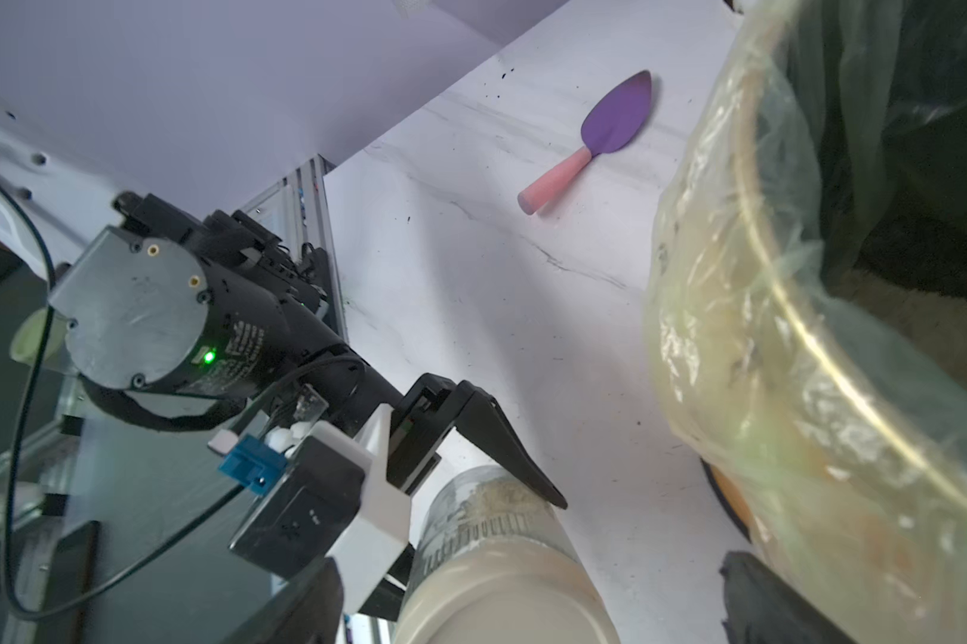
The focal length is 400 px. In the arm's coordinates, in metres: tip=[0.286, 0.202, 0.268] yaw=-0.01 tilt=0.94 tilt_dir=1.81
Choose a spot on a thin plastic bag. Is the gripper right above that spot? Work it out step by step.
Thin plastic bag: pixel (934, 528)
Where the gripper would land: (570, 572)
Error right in the image ≈ 0.075 m
Error up in the image ≈ 0.010 m
Image right, in the arm's axes = (cos(yaw), sin(yaw)) = (cos(-0.01), sin(-0.01)) = (1.000, -0.010)
Image up, in the arm's axes = (-sin(yaw), cos(yaw)) = (0.010, 1.000)
Move = error right · image right + error up · image up = 0.075 · (1.000, -0.010) + 0.010 · (0.010, 1.000) = (0.075, 0.009) m
Goal = tip + move = (0.286, 0.202) + (0.075, 0.009) = (0.361, 0.211) m
Length of the move = √(0.075² + 0.009²) = 0.076 m
Lined up (within 0.02 m)? 0.076 ≥ 0.02, so no
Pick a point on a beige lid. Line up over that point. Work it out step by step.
Beige lid: pixel (508, 642)
Where the gripper would land: (570, 572)
Error right in the image ≈ -0.020 m
Error up in the image ≈ -0.018 m
Image right, in the arm's axes = (cos(yaw), sin(yaw)) = (cos(-0.01), sin(-0.01)) = (1.000, -0.010)
Image up, in the arm's axes = (-sin(yaw), cos(yaw)) = (0.010, 1.000)
Move = error right · image right + error up · image up = -0.020 · (1.000, -0.010) + (-0.018) · (0.010, 1.000) = (-0.020, -0.018) m
Goal = tip + move = (0.286, 0.202) + (-0.020, -0.018) = (0.266, 0.184) m
Length of the move = √((-0.020)² + (-0.018)²) = 0.027 m
Lined up before moving (within 0.02 m)? 0.027 ≥ 0.02, so no
